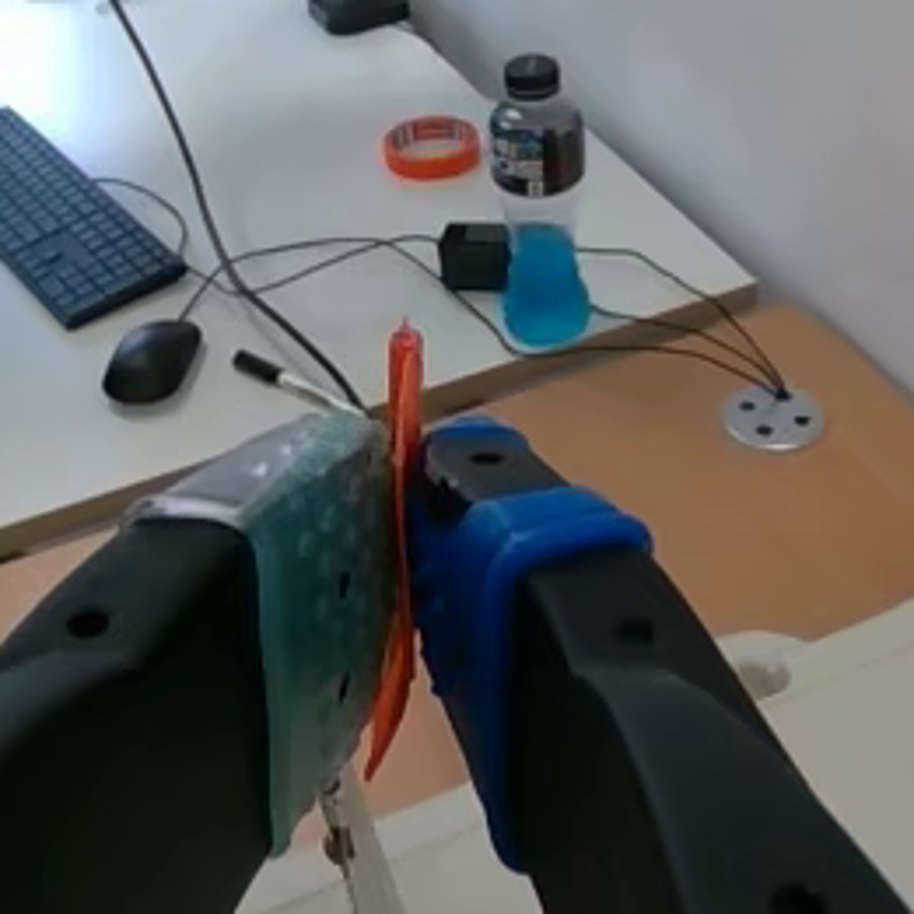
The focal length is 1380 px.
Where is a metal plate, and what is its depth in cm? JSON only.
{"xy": [775, 425], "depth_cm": 100.3}
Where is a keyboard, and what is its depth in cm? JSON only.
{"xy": [50, 225], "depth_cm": 123.8}
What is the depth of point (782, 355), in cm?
106.6
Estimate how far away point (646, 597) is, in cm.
9.7
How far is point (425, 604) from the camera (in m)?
0.122
